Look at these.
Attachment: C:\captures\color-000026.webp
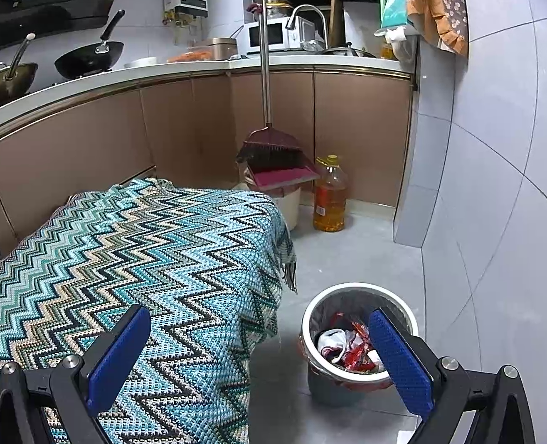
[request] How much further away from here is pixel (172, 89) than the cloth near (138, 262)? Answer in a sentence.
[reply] Relative to the camera, pixel (172, 89) is deeper than the cloth near (138, 262) by 0.527 meters.
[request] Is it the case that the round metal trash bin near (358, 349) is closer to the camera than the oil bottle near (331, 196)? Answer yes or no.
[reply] yes
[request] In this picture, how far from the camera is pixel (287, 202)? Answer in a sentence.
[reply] In camera coordinates, pixel (287, 202) has a depth of 1.106 meters.
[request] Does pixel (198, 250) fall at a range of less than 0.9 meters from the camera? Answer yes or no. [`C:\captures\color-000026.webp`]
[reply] yes
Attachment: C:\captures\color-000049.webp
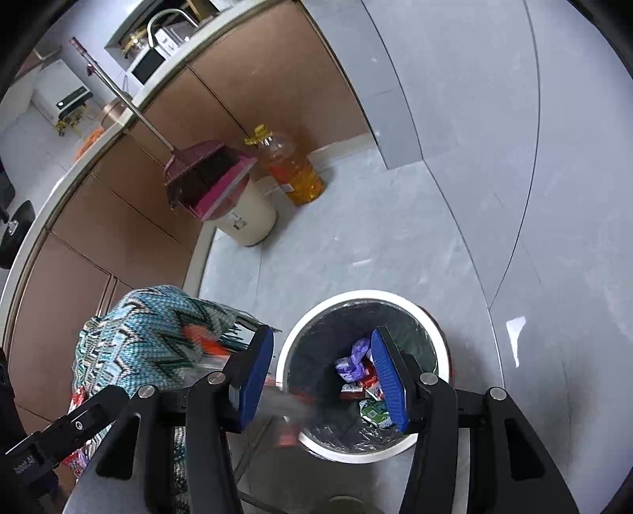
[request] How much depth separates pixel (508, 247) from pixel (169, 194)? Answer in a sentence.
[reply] The depth offset of pixel (169, 194) relative to pixel (508, 247) is 0.422 meters.
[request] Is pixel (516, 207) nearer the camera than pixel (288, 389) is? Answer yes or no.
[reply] yes
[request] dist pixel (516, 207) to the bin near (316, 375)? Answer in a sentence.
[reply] Pixel (516, 207) and the bin near (316, 375) are 0.397 meters apart.
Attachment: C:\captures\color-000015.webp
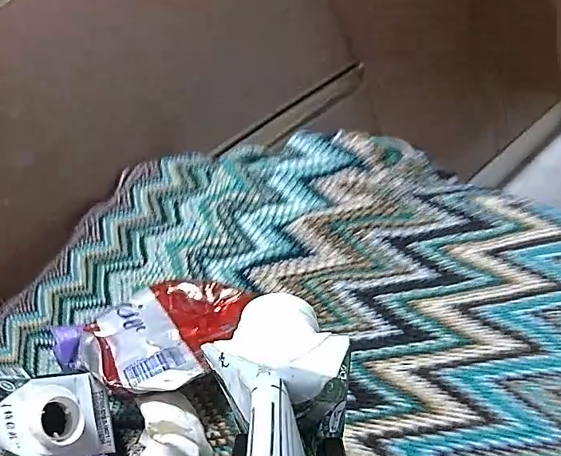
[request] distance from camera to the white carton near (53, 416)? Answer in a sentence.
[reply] The camera sees the white carton near (53, 416) at a depth of 0.215 meters.
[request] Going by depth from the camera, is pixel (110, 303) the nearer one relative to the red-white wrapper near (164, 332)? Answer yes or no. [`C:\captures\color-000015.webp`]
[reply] no
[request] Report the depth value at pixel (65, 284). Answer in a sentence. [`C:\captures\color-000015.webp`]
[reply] In camera coordinates, pixel (65, 284) has a depth of 0.427 meters.
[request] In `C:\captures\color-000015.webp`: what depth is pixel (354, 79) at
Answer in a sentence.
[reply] Pixel (354, 79) appears at a camera distance of 0.695 meters.
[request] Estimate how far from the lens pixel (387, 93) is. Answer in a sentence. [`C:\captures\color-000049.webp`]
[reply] Pixel (387, 93) appears at a camera distance of 0.575 meters.
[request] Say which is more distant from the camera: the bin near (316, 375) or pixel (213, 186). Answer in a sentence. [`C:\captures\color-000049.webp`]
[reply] Of the bin near (316, 375) and pixel (213, 186), the one sitting further away is pixel (213, 186).
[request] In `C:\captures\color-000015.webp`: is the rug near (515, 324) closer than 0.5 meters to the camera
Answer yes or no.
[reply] yes
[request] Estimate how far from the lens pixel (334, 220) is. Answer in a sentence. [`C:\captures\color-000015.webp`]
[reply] The range from the camera to pixel (334, 220) is 0.308 meters.
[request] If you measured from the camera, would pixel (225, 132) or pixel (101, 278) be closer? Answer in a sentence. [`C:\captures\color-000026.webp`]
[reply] Comparing pixel (225, 132) with pixel (101, 278), the nearer to the camera is pixel (101, 278).
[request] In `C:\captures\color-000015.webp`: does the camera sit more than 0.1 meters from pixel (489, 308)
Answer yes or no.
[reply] yes
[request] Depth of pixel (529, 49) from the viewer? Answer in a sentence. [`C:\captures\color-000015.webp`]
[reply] Pixel (529, 49) is at a depth of 0.916 meters.
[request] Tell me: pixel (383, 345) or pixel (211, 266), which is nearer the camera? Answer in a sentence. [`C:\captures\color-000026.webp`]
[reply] Of pixel (383, 345) and pixel (211, 266), the camera is closer to pixel (383, 345).
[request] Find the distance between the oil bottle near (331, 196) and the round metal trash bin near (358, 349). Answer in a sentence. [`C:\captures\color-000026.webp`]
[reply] The segment joining the oil bottle near (331, 196) and the round metal trash bin near (358, 349) has a length of 0.748 meters.
